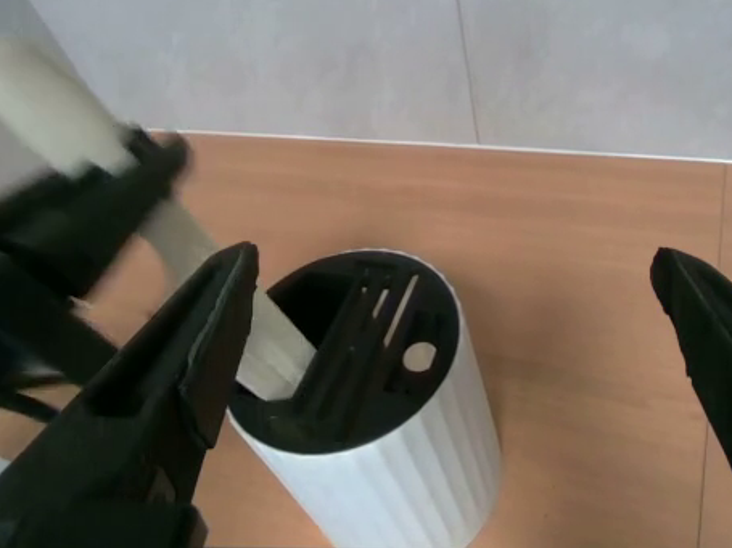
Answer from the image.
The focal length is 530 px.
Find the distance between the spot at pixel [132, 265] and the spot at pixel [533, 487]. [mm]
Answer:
662 mm
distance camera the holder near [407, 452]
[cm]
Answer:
28 cm
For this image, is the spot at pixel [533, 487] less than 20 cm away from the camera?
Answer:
no
